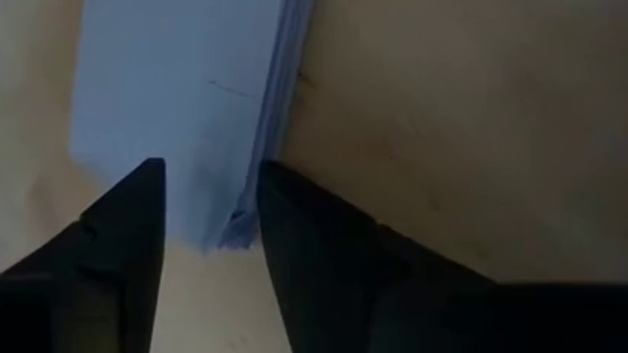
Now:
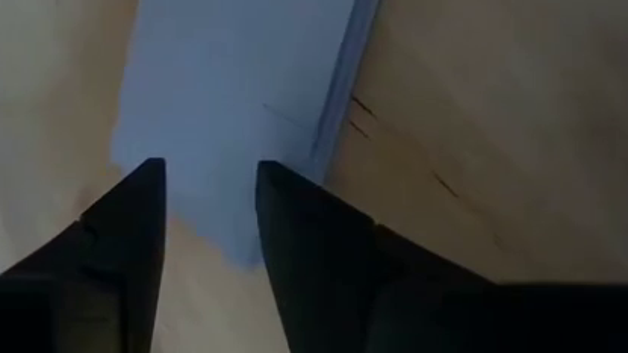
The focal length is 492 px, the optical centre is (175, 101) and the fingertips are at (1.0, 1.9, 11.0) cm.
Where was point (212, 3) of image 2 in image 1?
out of view
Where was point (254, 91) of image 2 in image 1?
[202, 70]
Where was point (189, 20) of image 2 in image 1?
[134, 3]
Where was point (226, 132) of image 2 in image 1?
[173, 114]
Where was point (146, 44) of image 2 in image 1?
[93, 31]
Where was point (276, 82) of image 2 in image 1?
[219, 59]
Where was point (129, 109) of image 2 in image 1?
[79, 98]
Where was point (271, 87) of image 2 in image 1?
[218, 64]
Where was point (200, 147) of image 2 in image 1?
[155, 130]
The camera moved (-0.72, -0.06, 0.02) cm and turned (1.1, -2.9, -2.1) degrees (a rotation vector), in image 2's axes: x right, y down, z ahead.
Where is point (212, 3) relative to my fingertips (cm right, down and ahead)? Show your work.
In image 1: out of view, so can't triangulate
Depth by eye ≈ 12.7 cm
Right of the camera = (x - centre x) · depth / focal length = (212 - 175) · 12.7 / 492 = 1.0 cm
Down from the camera = (y - centre y) · depth / focal length = (3 - 101) · 12.7 / 492 = -2.5 cm
Offset = (right, down, depth) - fingertips = (1.0, -2.5, 12.7) - (1.0, 1.9, 11.0) = (0.0, -4.4, 1.7) cm
Between the fingers? no
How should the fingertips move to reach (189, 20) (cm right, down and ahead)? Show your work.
In image 1: (134, 3)
Lens distortion: small
Without the rotation = (134, 3) rotated by (-1.1, 2.9, 2.1) degrees = (163, 12)
Disparity in x = 163 - 189 = -26 px
Pixels from centre = 163 - 175 = -12 px
Depth = (focal length · move right - pixels from centre · move ahead) / disparity = (492 · (-0.72) - (-12) · 0.02) / (-26) = (-354.24 - (-0.24)) / (-26) = -354 / (-26) = 13.6 cm
Right of the camera = (x - centre x) · depth / focal length = (189 - 175) · 13.6 / 492 = 0.4 cm
Down from the camera = (y - centre y) · depth / focal length = (20 - 101) · 13.6 / 492 = -2.2 cm
Offset = (right, down, depth) - fingertips = (0.4, -2.2, 13.6) - (1.0, 1.9, 11.0) = (-0.6, -4.1, 2.6) cm
Between the fingers? no
